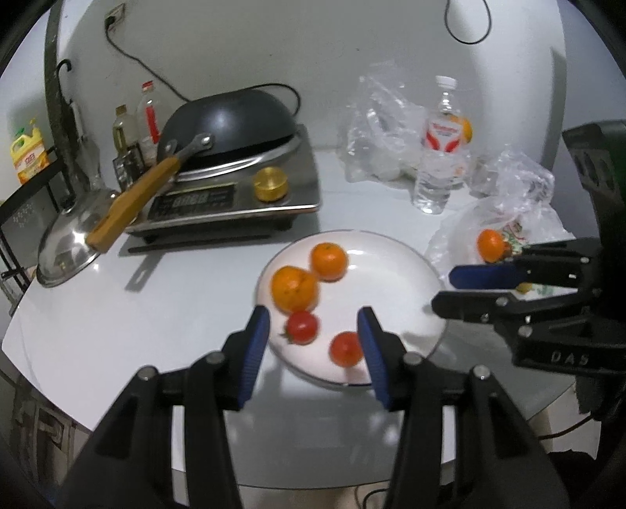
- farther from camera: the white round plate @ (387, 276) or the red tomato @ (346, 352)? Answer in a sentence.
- Between the white round plate @ (387, 276) and the red tomato @ (346, 352), the one lying at greater depth is the white round plate.
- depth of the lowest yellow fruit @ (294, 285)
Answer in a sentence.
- The lowest yellow fruit @ (294, 285) is at a depth of 19.7 centimeters.
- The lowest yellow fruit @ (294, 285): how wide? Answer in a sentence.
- From the image, the width of the lowest yellow fruit @ (294, 285) is estimated at 4.1 centimeters.
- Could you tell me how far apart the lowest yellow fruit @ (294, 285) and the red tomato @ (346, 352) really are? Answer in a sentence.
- The 3D distance between the lowest yellow fruit @ (294, 285) and the red tomato @ (346, 352) comes to 6.9 centimeters.
